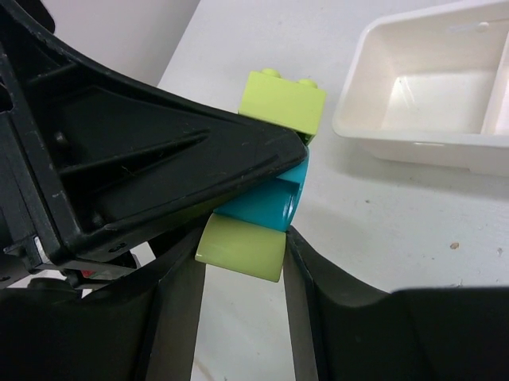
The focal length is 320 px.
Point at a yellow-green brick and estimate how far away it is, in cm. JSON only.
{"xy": [274, 99], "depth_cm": 11.9}
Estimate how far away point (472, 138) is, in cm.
16.8
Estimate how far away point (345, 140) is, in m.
0.29
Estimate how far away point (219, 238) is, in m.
0.12
